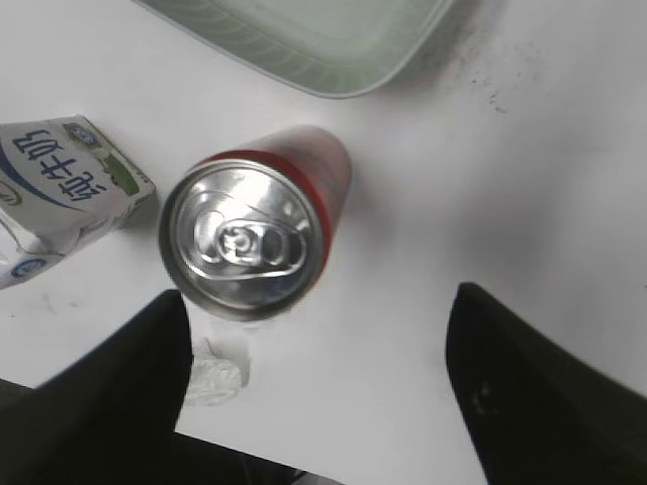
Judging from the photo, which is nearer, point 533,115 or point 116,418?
point 116,418

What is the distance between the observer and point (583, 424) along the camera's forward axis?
0.066 meters

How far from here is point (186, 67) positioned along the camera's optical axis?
0.289 meters

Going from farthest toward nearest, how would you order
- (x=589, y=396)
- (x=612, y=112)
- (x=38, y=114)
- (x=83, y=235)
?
(x=38, y=114)
(x=612, y=112)
(x=83, y=235)
(x=589, y=396)

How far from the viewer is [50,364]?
1.170 ft

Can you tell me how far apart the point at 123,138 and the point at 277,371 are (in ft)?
0.586

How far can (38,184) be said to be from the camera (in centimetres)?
24.2

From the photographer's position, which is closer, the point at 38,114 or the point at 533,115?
the point at 533,115

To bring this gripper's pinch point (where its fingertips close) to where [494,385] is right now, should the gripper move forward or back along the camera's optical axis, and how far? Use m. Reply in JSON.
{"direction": "back", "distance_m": 0.026}

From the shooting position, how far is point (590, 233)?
28.6cm

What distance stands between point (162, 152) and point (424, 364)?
21.2 cm

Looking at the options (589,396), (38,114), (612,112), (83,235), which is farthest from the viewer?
(38,114)

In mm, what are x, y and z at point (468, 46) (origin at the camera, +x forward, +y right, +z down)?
(269, 77, -95)

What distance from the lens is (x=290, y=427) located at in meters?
0.344

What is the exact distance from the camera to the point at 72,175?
10.25 inches

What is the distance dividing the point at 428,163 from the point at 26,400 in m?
0.243

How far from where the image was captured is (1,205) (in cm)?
21.4

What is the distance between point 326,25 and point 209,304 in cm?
17.8

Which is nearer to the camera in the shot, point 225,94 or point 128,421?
point 128,421

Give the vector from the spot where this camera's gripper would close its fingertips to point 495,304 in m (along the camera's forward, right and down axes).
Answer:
(-0.013, 0.038, -0.008)

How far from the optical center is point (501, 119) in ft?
0.906

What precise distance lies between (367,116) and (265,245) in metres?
0.149

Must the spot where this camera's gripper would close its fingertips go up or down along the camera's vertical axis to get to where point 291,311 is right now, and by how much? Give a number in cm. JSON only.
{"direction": "down", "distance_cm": 3.1}

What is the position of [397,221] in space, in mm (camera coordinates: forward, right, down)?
(298, 43, -1)

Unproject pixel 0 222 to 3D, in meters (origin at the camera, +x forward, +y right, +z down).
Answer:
(0.213, -0.138, -0.001)

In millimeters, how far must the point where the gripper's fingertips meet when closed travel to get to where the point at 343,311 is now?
199

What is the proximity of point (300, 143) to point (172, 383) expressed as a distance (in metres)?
0.123
